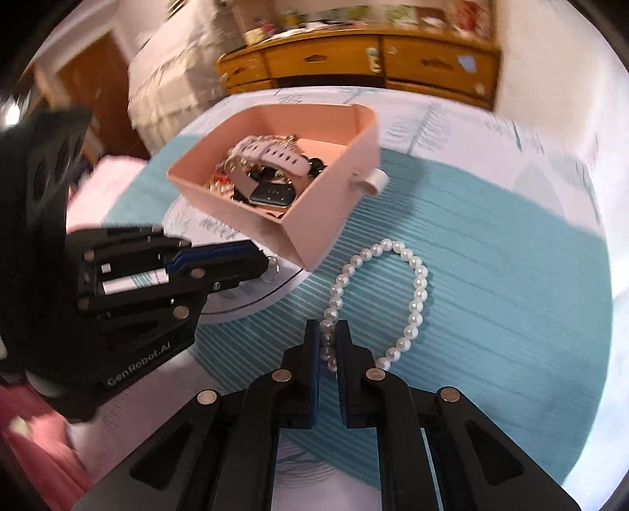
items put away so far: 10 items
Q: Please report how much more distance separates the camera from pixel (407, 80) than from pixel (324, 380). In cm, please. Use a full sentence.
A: Pixel (407, 80) sits deeper in the scene than pixel (324, 380), by 41.0cm.
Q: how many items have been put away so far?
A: 10 items so far
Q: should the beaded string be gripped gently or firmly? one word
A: gently
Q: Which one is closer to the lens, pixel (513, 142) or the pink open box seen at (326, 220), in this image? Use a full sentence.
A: In the depth comparison of pixel (513, 142) and the pink open box seen at (326, 220), the closer one is the pink open box seen at (326, 220).
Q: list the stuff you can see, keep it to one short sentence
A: there's a pink box with a watch and jewelry in it, a pearly bracelet, a small ring, two black grippers and a wooden dresser.
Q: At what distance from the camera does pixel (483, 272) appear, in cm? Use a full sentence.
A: From the viewpoint of this photo, pixel (483, 272) is 12.5cm away.
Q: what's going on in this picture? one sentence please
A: two black robot grippers are working over a round cloth-covered surface, one closing around a string of white beads and the other near a pink box of jewelry.
